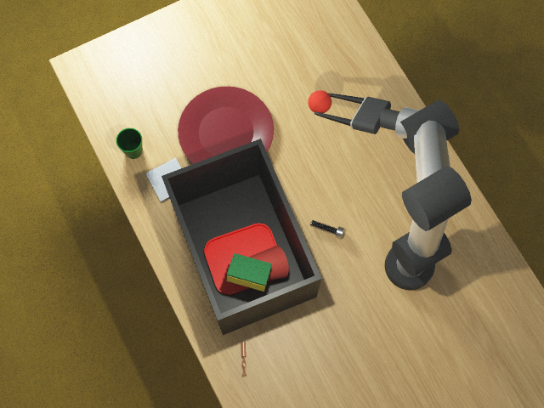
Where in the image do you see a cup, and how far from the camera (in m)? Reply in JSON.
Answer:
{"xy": [130, 143], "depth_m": 2.210}

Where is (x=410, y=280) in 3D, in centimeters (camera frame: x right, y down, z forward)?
(35.4, 19.7, 206.5)

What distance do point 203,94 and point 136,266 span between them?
2.488 feet

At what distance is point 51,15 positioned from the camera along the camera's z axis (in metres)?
3.02

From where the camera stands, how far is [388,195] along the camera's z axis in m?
2.17

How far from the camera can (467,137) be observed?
2.88 m

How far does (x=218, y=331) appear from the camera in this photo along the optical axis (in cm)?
205.8

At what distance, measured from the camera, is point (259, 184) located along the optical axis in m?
2.18

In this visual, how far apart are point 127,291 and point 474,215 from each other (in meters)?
1.19

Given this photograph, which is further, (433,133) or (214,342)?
(214,342)

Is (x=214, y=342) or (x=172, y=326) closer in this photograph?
(x=214, y=342)

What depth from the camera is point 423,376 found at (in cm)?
202.5

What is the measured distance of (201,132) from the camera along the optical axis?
2.22 metres

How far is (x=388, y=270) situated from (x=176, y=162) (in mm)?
641

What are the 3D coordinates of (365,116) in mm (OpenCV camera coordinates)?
(230, -213, 1972)

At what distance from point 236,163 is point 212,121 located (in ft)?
0.79

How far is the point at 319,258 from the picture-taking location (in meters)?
2.12

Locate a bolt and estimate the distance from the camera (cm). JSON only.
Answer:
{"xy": [329, 229], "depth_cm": 211.9}

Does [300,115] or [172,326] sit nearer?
[300,115]
